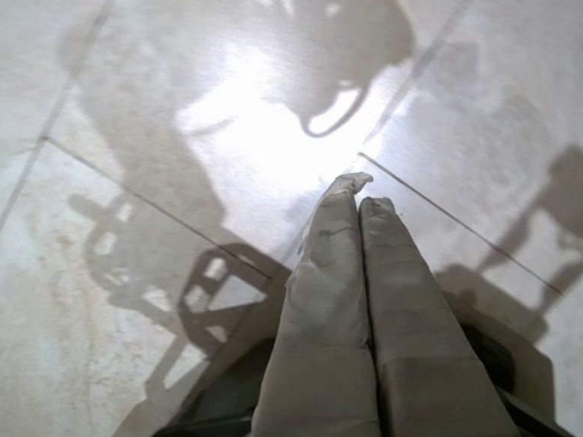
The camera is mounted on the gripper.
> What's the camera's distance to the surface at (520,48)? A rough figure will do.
It's about 61cm away.
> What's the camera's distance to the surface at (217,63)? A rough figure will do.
It's about 62cm away.
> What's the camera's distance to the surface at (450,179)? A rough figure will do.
It's about 65cm away.
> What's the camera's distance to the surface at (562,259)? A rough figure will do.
It's about 67cm away.
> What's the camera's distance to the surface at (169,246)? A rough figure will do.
It's about 68cm away.
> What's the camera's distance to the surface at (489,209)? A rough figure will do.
It's about 66cm away.
